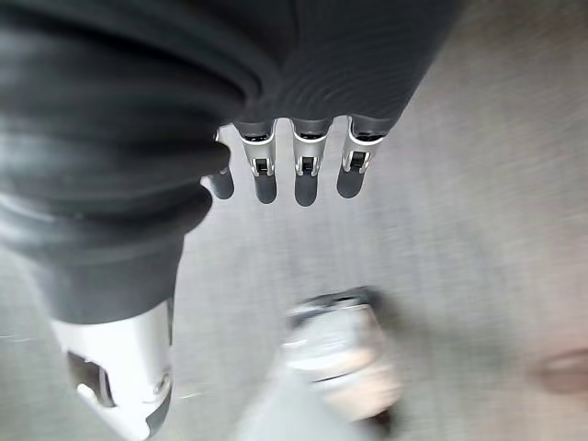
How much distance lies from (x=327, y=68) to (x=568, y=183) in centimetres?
65.0

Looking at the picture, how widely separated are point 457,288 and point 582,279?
0.661 feet

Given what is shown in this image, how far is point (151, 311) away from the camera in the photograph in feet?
0.21

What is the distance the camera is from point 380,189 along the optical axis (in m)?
0.57

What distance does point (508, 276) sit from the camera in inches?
20.85

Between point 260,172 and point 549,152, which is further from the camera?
point 549,152

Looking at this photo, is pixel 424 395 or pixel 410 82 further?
pixel 424 395

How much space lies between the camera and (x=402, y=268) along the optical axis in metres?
0.57

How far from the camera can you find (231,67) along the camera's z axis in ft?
0.17

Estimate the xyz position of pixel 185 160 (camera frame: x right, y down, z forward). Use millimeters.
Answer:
(-18, -14, 56)

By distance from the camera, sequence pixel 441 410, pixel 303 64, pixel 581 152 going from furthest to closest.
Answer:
pixel 441 410 → pixel 581 152 → pixel 303 64

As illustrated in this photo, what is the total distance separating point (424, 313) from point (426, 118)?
0.37m

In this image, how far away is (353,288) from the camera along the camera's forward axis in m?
0.59

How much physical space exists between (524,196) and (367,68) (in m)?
0.61

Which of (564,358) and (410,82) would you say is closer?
(410,82)

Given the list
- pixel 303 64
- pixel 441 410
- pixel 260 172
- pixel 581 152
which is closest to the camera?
pixel 303 64

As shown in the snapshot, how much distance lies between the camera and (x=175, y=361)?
711mm

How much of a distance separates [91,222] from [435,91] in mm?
631

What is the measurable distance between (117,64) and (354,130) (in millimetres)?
94

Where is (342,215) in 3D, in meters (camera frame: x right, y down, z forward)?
(0.126, -0.039, 0.587)

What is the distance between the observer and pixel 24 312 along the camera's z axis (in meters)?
0.82

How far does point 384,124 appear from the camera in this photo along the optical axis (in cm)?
10.0

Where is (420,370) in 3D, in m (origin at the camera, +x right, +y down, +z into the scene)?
(0.279, 0.270, 0.578)
